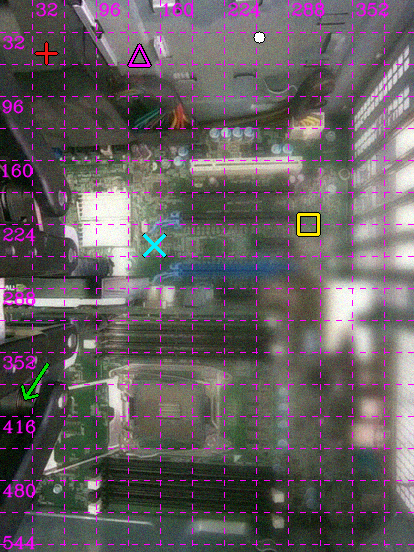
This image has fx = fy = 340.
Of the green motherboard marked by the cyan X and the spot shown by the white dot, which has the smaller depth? The spot shown by the white dot.
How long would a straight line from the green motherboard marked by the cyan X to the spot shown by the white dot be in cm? ~16.0 centimetres.
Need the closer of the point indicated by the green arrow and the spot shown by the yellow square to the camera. The point indicated by the green arrow.
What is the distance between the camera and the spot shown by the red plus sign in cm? ~16.0 centimetres.
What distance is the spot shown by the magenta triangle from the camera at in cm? ~19.4 centimetres.
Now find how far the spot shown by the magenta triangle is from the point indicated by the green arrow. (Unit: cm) ~19.0 centimetres.
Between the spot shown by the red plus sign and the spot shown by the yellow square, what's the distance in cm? ~20.3 centimetres.
